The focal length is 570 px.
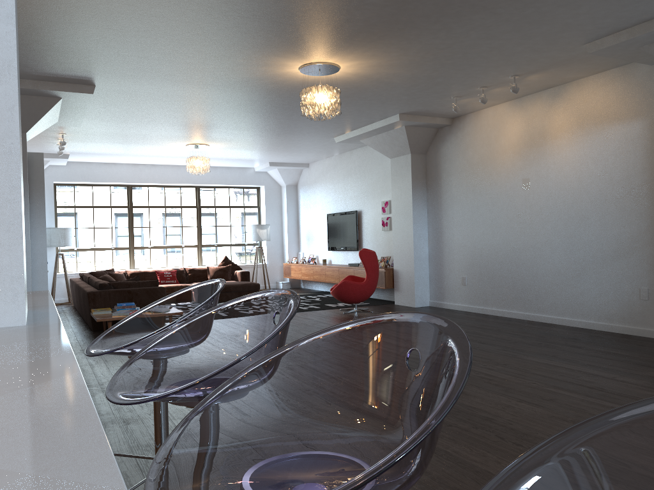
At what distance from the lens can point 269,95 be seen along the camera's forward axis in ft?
23.3

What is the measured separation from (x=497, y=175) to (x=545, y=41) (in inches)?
111

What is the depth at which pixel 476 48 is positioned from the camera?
5.57 m

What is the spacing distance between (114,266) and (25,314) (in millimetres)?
11160

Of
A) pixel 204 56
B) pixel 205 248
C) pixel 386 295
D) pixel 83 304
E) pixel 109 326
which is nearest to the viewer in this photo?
pixel 204 56

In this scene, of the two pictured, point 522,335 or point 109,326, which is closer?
point 522,335

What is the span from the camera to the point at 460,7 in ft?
14.9

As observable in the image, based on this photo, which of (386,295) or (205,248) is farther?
(205,248)

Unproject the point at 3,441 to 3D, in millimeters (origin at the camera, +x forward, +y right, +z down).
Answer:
(850, -485, 296)

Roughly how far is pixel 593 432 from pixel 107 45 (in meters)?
5.51

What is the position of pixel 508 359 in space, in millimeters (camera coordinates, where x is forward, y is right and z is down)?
(5225, 1670, 1057)

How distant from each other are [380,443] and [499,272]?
748 cm

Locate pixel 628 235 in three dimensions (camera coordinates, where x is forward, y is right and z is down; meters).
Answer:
(6.28, 3.35, -0.10)

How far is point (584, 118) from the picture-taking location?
265 inches

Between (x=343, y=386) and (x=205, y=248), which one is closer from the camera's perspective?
(x=343, y=386)

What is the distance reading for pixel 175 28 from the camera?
189 inches

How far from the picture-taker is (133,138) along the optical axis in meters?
9.68

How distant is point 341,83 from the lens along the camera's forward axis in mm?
6642

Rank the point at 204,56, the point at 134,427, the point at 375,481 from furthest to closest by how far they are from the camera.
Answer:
1. the point at 204,56
2. the point at 134,427
3. the point at 375,481

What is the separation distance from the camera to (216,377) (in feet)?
4.02

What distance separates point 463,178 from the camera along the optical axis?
8.65m

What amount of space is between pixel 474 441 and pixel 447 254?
606 centimetres

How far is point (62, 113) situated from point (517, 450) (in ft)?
22.4
